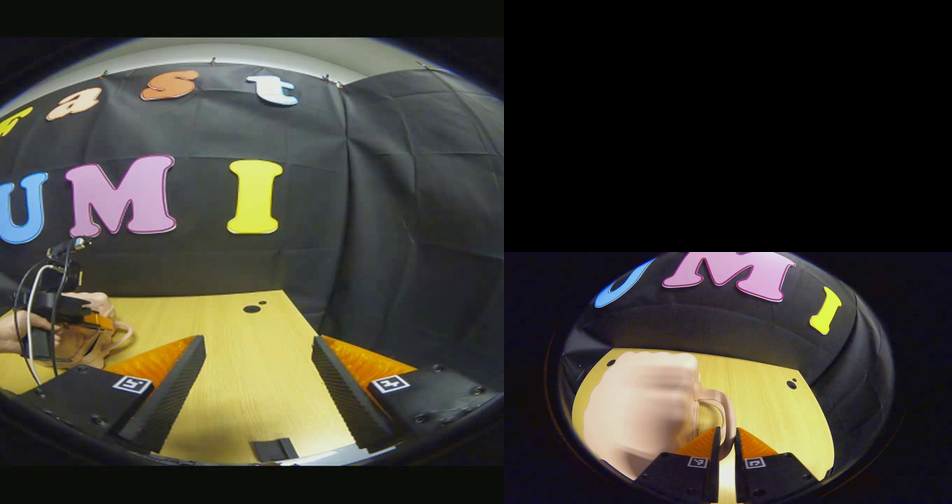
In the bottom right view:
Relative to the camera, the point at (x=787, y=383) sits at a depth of 19.0 inches.
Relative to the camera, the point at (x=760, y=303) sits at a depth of 9.4 inches.
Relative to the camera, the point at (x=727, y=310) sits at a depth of 10.3 inches.
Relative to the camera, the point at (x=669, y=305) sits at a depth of 8.6 inches.
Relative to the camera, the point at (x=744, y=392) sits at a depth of 15.8 inches.
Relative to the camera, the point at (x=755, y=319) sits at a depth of 11.5 inches.
